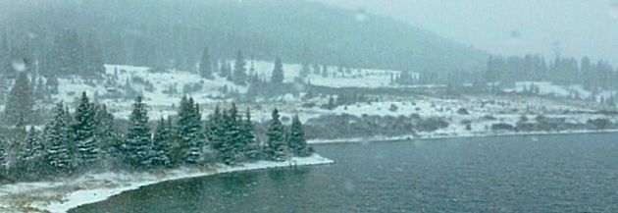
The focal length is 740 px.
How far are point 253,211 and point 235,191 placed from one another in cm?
1309

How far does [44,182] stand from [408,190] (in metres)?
36.3

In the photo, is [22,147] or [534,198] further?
[22,147]

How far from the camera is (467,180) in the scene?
78250 mm

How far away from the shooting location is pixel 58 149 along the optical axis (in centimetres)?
7969

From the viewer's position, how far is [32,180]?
244 feet

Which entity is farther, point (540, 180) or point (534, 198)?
point (540, 180)

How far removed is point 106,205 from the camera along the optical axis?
6262 cm

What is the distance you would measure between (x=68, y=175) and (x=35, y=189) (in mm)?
7679

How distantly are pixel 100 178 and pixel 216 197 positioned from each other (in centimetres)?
1741

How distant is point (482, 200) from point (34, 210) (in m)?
37.0

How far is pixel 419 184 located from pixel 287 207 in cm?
1905

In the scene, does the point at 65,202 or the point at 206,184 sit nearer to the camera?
the point at 65,202

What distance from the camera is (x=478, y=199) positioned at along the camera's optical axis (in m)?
64.5

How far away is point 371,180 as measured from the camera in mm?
78375

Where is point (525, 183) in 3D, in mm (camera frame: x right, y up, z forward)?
(22227, -7862, 76000)

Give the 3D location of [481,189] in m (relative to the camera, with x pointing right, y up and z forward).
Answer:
(16.47, -7.98, 70.75)

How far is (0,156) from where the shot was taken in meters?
73.7

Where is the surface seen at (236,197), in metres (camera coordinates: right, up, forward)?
(-6.56, -8.30, 67.25)

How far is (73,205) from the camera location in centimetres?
6259

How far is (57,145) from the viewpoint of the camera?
262 ft
